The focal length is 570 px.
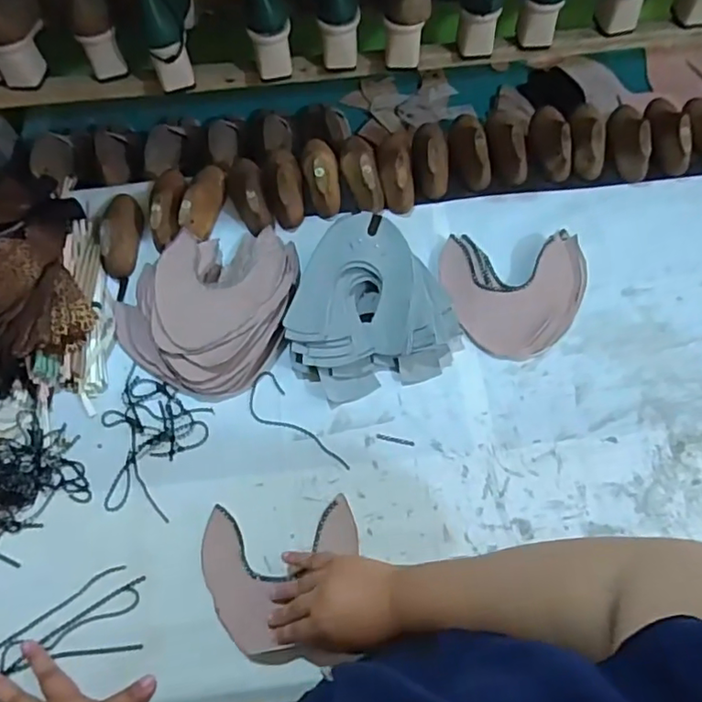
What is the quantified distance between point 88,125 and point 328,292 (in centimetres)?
72.2

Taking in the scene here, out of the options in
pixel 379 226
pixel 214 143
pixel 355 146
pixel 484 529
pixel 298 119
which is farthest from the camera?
pixel 298 119

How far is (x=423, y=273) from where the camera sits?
27.80 inches

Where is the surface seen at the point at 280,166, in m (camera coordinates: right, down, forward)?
(-0.097, -0.254, 0.788)

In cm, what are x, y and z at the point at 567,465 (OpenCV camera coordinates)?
(24.5, 12.9, 64.6)

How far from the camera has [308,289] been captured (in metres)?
0.71

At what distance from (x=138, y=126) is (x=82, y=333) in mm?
585

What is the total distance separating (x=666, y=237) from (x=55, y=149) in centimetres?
97.1

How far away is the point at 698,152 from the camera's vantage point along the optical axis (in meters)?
0.84

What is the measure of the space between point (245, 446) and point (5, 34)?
0.60 meters

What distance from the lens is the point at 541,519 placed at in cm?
62.3

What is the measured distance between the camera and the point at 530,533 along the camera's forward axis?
2.026 feet

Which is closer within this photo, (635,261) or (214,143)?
(635,261)

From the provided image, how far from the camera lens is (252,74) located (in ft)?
2.63

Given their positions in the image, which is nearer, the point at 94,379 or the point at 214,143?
the point at 94,379

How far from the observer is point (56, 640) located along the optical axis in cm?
59.1

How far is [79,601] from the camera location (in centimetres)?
61.0

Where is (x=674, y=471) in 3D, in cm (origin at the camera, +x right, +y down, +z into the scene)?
(35.9, 13.4, 63.4)

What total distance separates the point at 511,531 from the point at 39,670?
0.51 meters

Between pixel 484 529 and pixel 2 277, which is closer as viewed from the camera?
pixel 484 529

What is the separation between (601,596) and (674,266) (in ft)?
1.75

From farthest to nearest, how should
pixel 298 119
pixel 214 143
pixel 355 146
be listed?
pixel 298 119 → pixel 214 143 → pixel 355 146

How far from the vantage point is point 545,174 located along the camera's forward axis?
0.81m
